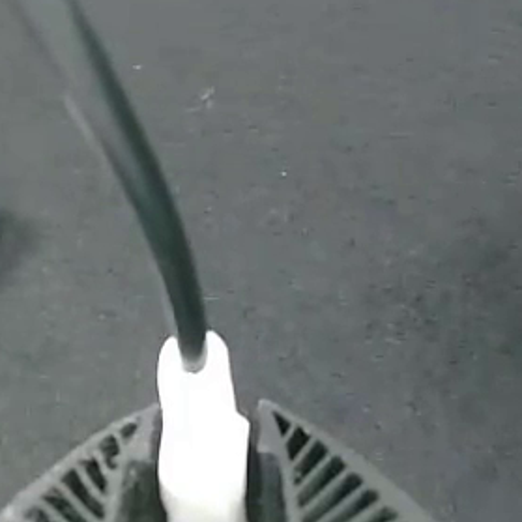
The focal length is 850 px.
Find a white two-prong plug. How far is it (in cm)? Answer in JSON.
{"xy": [199, 494], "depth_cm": 12.3}
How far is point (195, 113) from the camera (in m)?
0.29
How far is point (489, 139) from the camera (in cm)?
25.3
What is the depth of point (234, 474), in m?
0.12
